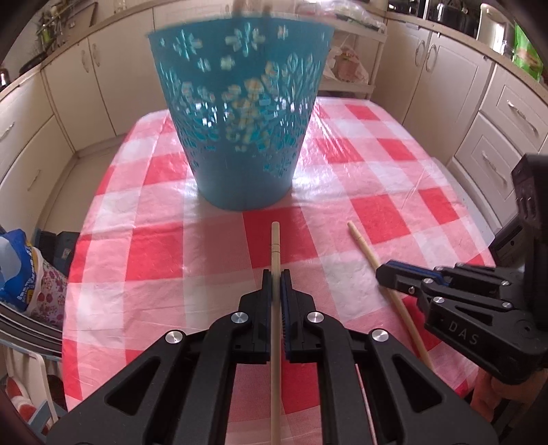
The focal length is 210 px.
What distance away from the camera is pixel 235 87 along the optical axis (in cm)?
9.8

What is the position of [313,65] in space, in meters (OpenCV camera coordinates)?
(0.026, -0.098, 0.103)

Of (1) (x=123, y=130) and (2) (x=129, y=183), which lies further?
(1) (x=123, y=130)

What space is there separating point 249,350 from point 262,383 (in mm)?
86

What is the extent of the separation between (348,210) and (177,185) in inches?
7.37

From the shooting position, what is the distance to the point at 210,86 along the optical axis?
0.096 m

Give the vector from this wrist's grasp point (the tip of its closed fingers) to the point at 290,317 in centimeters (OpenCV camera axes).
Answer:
(0.8, 0.4, -4.9)

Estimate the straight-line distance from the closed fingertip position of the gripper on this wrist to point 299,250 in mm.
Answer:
57

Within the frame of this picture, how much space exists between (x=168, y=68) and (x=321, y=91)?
912 mm

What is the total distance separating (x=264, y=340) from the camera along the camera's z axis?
70 millimetres

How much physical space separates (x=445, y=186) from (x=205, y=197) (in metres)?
0.341

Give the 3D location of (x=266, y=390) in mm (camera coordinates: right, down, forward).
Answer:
(-4, 118, 114)

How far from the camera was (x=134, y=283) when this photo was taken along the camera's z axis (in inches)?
5.85

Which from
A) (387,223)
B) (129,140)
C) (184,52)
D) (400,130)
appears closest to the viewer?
(184,52)

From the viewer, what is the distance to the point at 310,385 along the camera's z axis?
0.117m

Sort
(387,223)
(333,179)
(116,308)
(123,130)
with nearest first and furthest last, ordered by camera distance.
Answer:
1. (116,308)
2. (387,223)
3. (333,179)
4. (123,130)

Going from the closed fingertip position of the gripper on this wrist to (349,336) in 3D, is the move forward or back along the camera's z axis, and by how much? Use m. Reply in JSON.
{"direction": "back", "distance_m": 0.065}

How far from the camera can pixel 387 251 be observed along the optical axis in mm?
182

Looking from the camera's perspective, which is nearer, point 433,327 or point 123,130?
point 433,327

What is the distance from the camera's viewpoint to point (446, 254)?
0.178 meters

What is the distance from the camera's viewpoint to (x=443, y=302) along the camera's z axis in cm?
8.8

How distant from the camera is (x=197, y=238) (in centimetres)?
18.1

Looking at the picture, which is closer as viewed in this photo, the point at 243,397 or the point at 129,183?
the point at 243,397

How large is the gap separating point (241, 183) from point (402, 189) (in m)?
0.204

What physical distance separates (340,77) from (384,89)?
0.297 meters

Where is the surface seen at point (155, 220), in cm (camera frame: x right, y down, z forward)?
(-11.7, -0.2, 18.8)

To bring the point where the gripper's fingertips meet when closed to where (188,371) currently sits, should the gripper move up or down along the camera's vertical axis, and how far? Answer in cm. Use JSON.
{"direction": "down", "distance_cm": 1.8}
